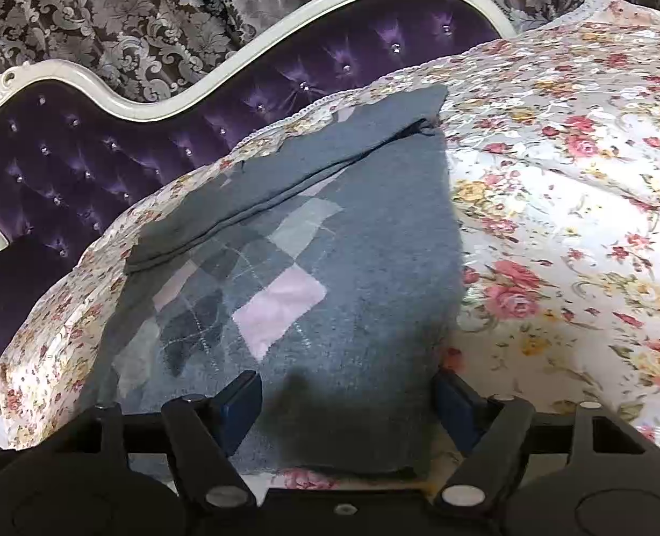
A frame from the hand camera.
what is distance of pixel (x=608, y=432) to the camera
67 millimeters.
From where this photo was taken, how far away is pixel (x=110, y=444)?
67 millimeters.
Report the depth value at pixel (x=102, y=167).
774 millimeters.
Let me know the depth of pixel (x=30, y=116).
690 millimeters.
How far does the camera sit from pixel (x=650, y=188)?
211 millimeters.
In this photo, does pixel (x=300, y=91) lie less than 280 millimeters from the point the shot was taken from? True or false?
False.
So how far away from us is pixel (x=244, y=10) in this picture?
628 millimeters.
